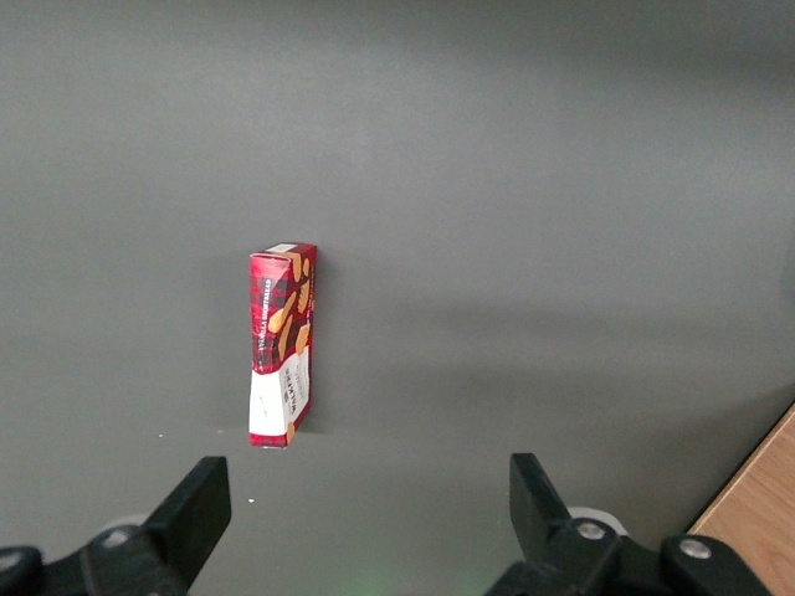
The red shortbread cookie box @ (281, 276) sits 0.451 m from the camera.
